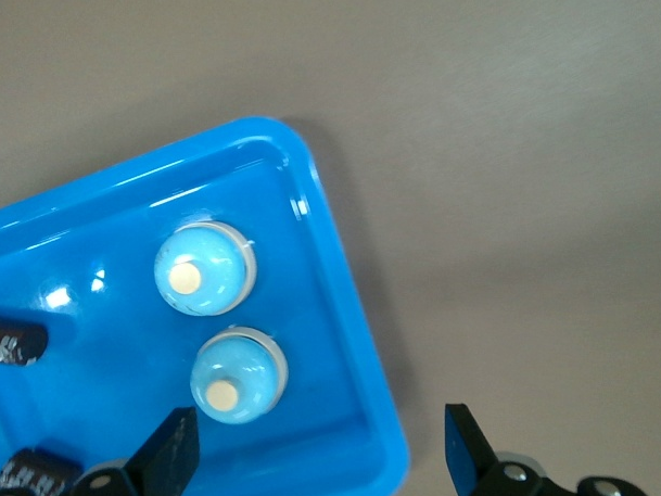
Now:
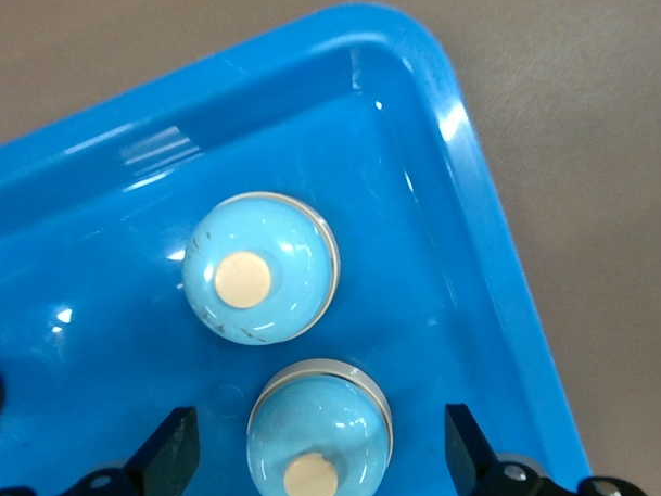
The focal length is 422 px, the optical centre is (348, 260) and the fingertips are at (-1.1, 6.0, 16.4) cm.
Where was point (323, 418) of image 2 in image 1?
[233, 361]
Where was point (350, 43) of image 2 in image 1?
[251, 141]
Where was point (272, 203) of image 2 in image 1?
[209, 232]
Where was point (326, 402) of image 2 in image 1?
[236, 352]
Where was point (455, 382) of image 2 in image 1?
[323, 344]
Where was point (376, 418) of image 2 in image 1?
[267, 363]
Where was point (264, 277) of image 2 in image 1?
[196, 277]
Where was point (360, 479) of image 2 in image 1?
[254, 398]
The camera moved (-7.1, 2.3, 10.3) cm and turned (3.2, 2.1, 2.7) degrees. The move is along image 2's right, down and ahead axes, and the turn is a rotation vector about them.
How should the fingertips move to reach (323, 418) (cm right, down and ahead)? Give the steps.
Match in image 1: (233, 361)
Lens distortion: small
Without the rotation = (233, 361) rotated by (-3.2, -2.1, -2.7) degrees = (220, 393)
Disparity in x = 220 - 323 = -103 px
Pixels from centre = 220 - 348 = -128 px
Depth = (focal length * move right - pixels from centre * move ahead) / disparity = (422 * (-7.1) - (-128) * 10.3) / (-103) = (-2996.2 - (-1318.4)) / (-103) = -1677.8 / (-103) = 16.3 cm
Right of the camera = (x - centre x) * depth / focal length = (323 - 348) * 16.3 / 422 = -1.0 cm
Down from the camera = (y - centre y) * depth / focal length = (418 - 260) * 16.3 / 422 = 6.1 cm
From the fingertips = (right, down, depth) - fingertips = (-1.0, 6.1, 16.3) - (-1.1, 6.0, 16.4) = (0.1, 0.1, -0.1) cm
Between the fingers? yes
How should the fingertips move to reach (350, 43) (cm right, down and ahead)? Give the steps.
Match in image 1: (251, 141)
Lens distortion: small
Without the rotation = (251, 141) rotated by (-3.2, -2.1, -2.7) degrees = (231, 170)
Disparity in y = 170 - 43 = 127 px
Pixels from centre = 170 - 260 = -90 px
Depth = (focal length * move down - pixels from centre * move ahead) / disparity = (422 * 2.3 - (-90) * 10.3) / 127 = (970.6 - (-927)) / 127 = 1897.6 / 127 = 14.9 cm
Right of the camera = (x - centre x) * depth / focal length = (350 - 348) * 14.9 / 422 = 0.1 cm
Down from the camera = (y - centre y) * depth / focal length = (43 - 260) * 14.9 / 422 = -7.7 cm
From the fingertips = (right, down, depth) - fingertips = (0.1, -7.7, 14.9) - (-1.1, 6.0, 16.4) = (1.2, -13.7, -1.5) cm
Between the fingers? no
